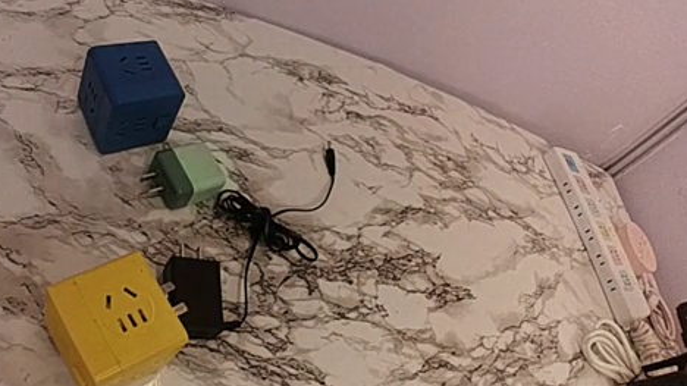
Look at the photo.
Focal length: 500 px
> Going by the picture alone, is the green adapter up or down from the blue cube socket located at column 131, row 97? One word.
down
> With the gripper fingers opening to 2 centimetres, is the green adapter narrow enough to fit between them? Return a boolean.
false
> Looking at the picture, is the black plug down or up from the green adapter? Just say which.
down
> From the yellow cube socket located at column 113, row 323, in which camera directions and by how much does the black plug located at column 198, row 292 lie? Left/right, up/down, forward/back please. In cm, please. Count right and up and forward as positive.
2.8, 0.6, 7.2
